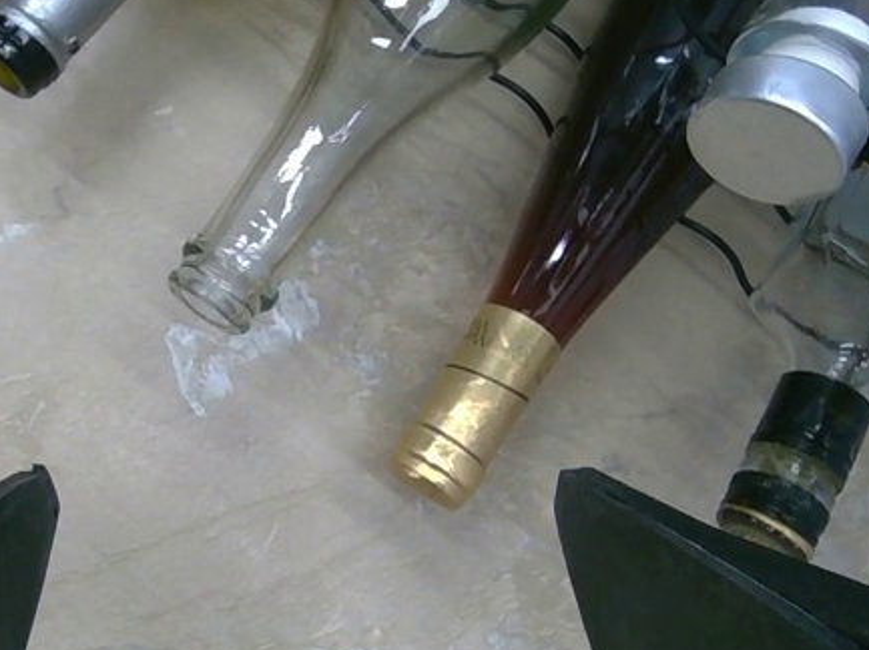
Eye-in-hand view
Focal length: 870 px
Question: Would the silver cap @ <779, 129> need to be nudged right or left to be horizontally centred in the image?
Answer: left

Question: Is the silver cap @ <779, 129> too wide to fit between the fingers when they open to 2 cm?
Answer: yes

